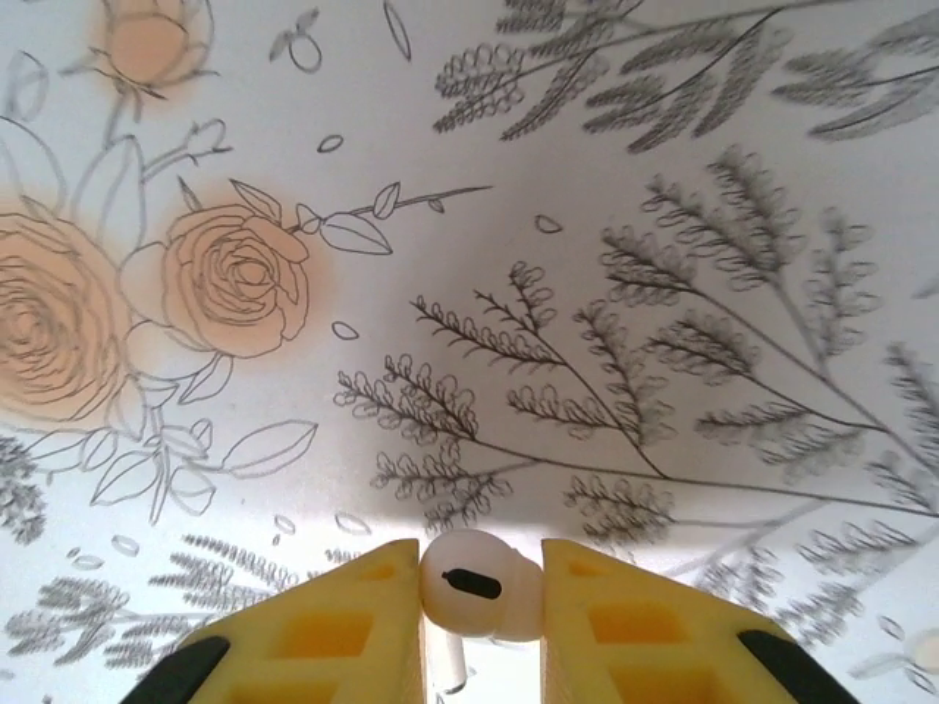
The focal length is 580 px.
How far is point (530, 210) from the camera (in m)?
0.089
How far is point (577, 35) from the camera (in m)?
0.082
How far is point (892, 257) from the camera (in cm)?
8.5
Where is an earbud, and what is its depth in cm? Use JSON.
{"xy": [480, 587], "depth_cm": 8.1}
